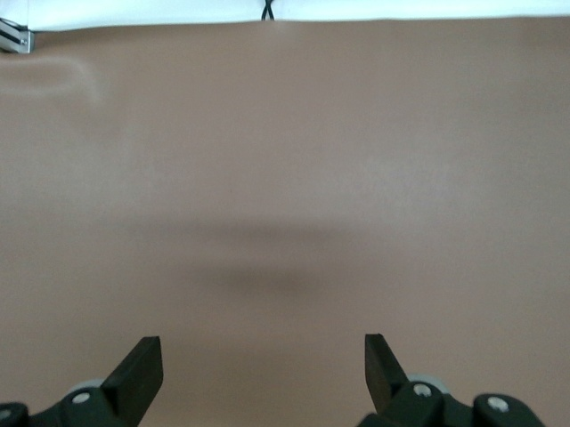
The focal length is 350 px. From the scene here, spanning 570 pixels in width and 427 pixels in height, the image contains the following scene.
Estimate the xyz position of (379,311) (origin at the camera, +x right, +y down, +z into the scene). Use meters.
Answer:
(0.150, 0.157, 0.558)

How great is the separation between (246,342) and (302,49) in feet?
1.668

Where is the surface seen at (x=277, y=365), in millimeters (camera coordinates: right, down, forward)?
(-17, 258, 589)

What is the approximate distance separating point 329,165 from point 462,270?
266 millimetres

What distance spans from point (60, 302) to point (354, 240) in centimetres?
56.8

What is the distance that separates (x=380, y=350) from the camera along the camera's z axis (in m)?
0.131

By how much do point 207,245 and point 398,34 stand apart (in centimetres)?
47.0

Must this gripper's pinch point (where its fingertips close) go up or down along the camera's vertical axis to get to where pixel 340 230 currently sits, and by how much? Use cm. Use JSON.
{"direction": "up", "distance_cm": 3.4}

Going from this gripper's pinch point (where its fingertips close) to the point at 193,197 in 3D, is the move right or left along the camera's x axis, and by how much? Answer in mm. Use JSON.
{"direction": "left", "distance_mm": 154}

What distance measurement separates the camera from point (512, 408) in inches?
3.65

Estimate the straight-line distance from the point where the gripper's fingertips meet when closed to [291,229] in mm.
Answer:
417

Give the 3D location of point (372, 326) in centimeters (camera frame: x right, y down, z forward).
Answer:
(13.9, 18.3, 56.1)

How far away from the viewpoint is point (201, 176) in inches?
23.72

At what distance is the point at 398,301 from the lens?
553mm

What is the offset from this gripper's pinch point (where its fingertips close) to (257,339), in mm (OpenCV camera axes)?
(-40, 155, 429)

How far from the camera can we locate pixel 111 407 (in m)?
0.107

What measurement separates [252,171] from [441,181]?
1.001ft

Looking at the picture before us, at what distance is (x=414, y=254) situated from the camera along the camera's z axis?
1.794ft

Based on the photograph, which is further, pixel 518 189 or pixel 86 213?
pixel 86 213

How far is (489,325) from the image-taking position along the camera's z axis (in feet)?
1.741

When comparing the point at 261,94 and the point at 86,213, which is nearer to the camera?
the point at 261,94

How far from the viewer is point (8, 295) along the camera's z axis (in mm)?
675

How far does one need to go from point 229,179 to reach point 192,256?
15.2 centimetres

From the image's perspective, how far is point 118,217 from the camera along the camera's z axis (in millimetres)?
632

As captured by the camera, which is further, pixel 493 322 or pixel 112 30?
pixel 112 30
